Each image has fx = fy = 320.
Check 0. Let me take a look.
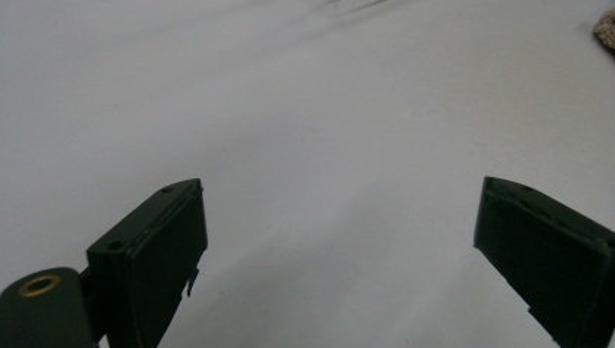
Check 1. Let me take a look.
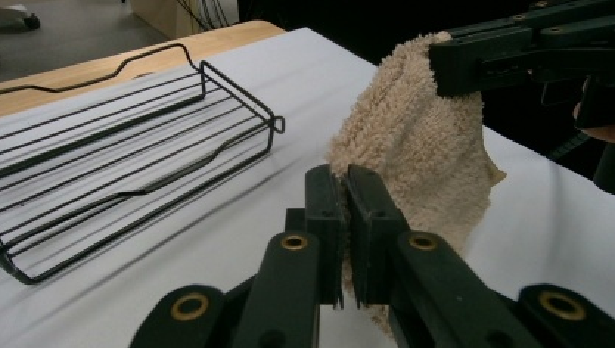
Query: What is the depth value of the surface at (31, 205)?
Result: 9.2in
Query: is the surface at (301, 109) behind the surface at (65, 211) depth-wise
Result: yes
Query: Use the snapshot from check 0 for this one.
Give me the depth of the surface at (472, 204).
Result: 6.3in
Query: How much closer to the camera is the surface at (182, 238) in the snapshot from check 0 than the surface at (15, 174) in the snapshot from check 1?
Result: 6.7in
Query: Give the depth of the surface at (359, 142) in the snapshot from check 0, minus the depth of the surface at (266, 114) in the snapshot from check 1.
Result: -6.7in
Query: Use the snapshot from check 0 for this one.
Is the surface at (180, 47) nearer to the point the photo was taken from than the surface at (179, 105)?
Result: no
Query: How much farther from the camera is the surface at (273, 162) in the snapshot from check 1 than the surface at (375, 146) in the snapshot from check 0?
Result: 4.8in
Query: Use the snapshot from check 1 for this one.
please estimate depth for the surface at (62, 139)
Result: 11.1in
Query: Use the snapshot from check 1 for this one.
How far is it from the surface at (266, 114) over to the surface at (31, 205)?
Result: 8.4in
